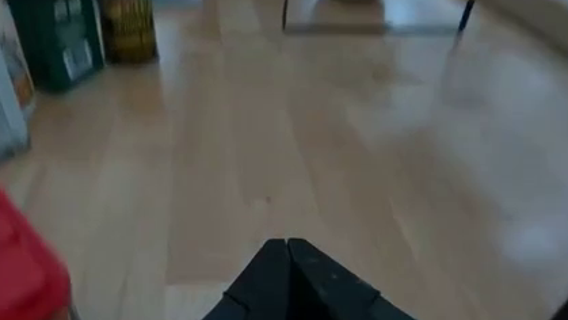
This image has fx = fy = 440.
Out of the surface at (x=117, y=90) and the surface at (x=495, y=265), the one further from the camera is the surface at (x=117, y=90).
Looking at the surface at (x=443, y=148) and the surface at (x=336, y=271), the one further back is the surface at (x=443, y=148).
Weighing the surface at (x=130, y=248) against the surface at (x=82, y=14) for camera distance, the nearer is the surface at (x=130, y=248).
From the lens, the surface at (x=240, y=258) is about 23.0 centimetres away.
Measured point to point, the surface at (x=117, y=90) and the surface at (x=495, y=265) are 29.4 centimetres apart.
